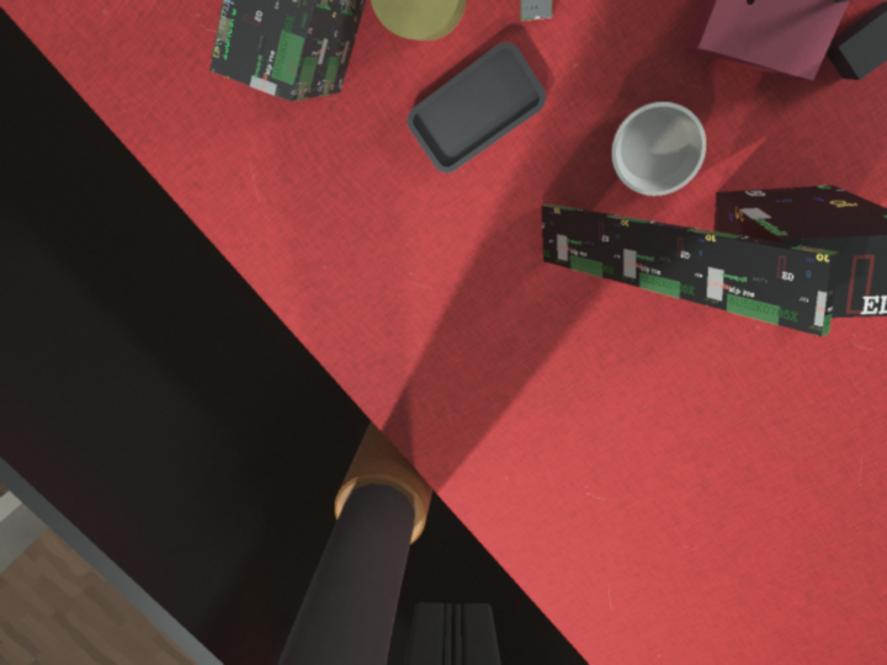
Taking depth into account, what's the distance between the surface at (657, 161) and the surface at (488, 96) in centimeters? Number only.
14
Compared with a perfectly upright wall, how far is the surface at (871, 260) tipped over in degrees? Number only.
90
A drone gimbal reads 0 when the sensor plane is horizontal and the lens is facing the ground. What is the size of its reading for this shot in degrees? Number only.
23
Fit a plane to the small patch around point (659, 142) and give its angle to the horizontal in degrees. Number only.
0
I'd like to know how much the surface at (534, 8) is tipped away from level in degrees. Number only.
0
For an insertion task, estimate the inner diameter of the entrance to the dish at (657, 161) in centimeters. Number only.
6
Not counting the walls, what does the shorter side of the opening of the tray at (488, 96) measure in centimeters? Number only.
5
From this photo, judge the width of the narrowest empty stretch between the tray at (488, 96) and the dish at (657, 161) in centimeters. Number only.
6
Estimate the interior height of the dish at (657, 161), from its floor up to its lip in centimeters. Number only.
2
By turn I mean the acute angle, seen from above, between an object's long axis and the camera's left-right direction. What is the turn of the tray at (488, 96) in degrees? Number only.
35
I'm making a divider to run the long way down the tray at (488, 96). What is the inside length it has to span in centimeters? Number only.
9
